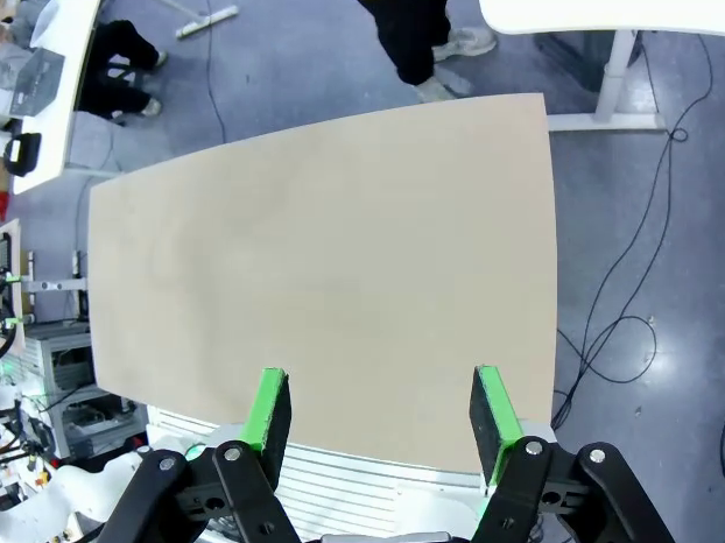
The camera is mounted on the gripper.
Prompt: how far away is pixel (x=363, y=335) from the camera in this shot
Report lengths in cm. No need to be exact. Don't use digits.
Response: Seventy-one centimetres

Prompt: Give me the range from the camera to pixel (x=261, y=245). Report lengths in cm. No need to be exact. Don't use digits.
Response: Seventy-nine centimetres

Prompt: What depth does the camera see pixel (x=346, y=397) at (cm)? No need to be exact. Don't use digits.
Response: Seventy-two centimetres

